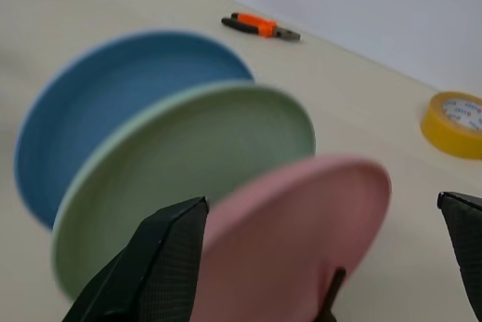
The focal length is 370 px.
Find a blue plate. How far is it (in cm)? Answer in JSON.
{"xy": [128, 73], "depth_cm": 23.1}
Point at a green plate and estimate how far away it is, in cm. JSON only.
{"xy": [213, 137], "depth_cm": 18.2}
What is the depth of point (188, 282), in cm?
8.5
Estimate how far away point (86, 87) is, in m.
0.223
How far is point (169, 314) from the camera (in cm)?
7.2
